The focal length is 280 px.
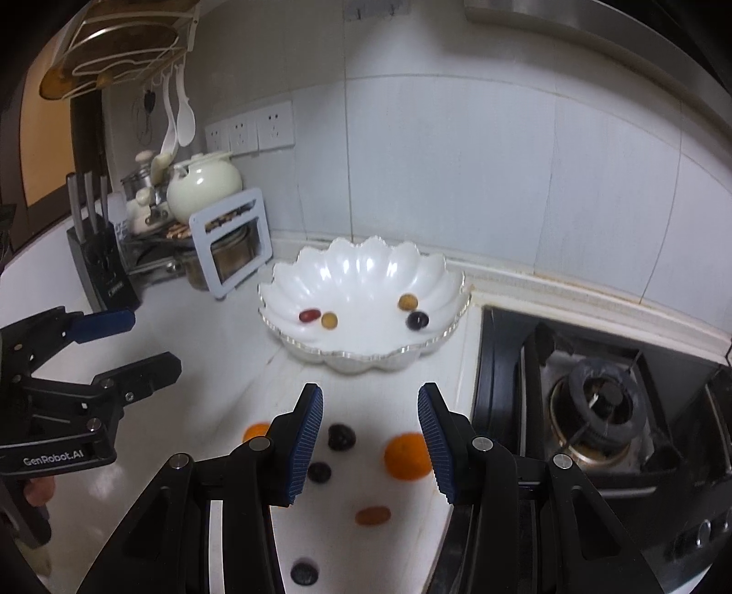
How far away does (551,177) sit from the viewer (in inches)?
12.89

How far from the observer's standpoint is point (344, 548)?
17.3 cm

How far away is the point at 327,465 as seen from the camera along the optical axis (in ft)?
0.751

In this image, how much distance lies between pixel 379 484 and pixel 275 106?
60.0cm

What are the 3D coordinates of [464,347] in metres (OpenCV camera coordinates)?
(0.127, 0.045, 0.364)

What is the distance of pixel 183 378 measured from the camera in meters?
0.321

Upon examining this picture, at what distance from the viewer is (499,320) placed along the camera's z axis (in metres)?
0.400

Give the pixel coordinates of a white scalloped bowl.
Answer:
[275, 315]

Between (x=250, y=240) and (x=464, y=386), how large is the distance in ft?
1.548

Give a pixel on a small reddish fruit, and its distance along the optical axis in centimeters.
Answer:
(373, 515), 18.8 centimeters

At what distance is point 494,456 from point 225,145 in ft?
2.206

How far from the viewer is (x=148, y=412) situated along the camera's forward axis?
270mm

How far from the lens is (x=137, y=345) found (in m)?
0.371

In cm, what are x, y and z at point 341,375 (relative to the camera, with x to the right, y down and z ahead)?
(-3.5, 7.4, 33.2)

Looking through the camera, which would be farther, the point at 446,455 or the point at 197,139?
the point at 197,139

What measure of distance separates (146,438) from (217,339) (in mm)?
191

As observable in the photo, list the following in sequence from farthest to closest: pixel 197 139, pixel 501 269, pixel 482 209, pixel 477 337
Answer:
pixel 197 139 → pixel 501 269 → pixel 482 209 → pixel 477 337

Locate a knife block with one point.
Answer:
[103,269]

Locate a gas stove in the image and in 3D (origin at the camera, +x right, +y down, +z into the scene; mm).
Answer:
(595,411), at (240, 104, 216)

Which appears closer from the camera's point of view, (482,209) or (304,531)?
(304,531)

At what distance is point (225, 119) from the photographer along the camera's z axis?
438mm
